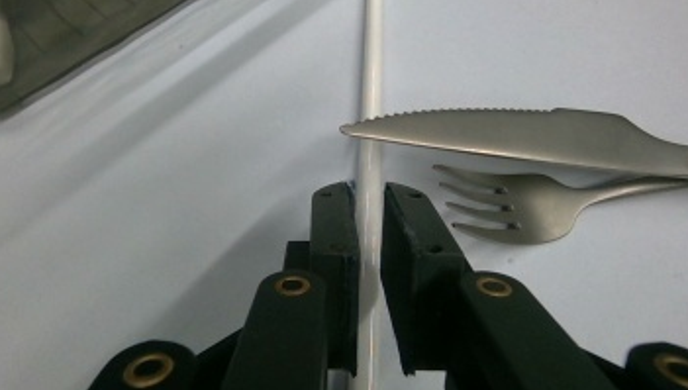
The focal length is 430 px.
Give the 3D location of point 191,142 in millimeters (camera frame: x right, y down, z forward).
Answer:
(-47, -16, 129)

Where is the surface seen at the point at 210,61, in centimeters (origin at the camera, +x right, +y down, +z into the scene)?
(-4.5, -4.5, 14.0)

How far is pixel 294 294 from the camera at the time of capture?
6.9 centimetres

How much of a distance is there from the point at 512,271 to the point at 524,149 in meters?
0.037

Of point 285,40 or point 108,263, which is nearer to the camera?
point 108,263

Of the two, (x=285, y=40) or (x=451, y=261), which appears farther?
(x=285, y=40)

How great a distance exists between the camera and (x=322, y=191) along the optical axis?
0.101 meters

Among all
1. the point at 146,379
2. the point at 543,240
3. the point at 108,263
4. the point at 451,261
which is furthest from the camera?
the point at 543,240

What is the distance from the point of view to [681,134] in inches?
6.47

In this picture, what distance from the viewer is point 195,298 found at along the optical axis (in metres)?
0.113

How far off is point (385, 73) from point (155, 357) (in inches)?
4.77

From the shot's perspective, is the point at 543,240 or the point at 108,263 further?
the point at 543,240

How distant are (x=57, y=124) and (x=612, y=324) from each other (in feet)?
0.584

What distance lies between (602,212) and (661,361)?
10.0 cm

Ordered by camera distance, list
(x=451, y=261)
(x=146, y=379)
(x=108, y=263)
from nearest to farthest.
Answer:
(x=146, y=379)
(x=451, y=261)
(x=108, y=263)

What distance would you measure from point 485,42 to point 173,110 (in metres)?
0.117

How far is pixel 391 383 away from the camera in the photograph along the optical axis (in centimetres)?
9.5

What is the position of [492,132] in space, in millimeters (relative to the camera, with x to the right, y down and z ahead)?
(43, -18, 124)

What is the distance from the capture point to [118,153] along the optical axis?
0.124m

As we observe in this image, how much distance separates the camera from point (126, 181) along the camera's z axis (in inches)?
4.77

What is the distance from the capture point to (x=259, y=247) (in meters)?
0.121

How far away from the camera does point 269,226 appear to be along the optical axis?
0.407ft

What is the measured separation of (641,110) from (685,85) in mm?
27
